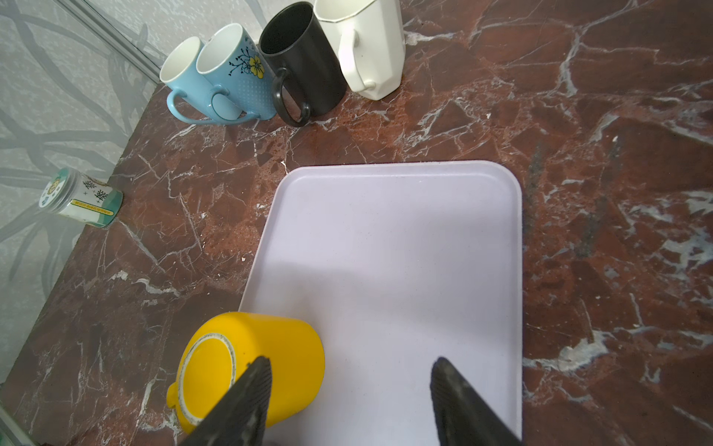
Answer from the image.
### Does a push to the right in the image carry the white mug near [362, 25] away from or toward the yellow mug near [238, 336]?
Away from

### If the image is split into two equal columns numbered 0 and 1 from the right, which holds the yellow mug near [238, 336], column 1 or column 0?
Column 1

